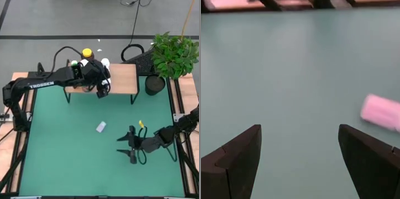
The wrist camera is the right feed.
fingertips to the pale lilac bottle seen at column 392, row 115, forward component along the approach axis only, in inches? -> 3.8 in
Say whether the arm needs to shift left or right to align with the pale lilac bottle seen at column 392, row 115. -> right
